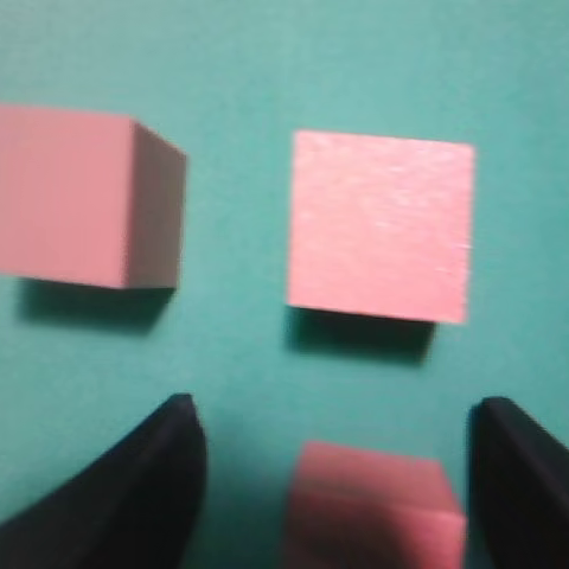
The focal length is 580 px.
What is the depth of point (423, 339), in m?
0.12
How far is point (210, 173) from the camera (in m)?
0.13
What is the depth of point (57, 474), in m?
0.13
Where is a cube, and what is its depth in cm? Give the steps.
Pixel: (373, 503)
Endpoints: (288, 505), (459, 505)
Size in the image = 459 - 288 = 171 px
Real size ~ 2.9 cm
Distance from the camera = focal length * real size / size in the image = 580 * 2.9 / 171 = 9.8 cm
